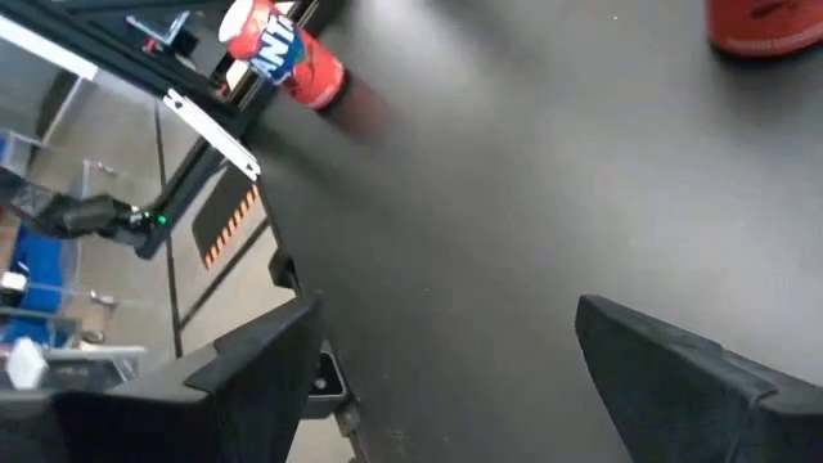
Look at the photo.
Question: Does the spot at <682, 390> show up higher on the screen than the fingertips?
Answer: no

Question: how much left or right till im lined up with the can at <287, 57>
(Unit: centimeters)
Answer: 14.2 centimetres to the left

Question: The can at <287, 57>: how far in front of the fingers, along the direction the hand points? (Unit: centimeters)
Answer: 36.8 centimetres

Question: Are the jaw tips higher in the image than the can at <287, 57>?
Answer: no

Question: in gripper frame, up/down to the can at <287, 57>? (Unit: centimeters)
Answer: 7.7 centimetres up

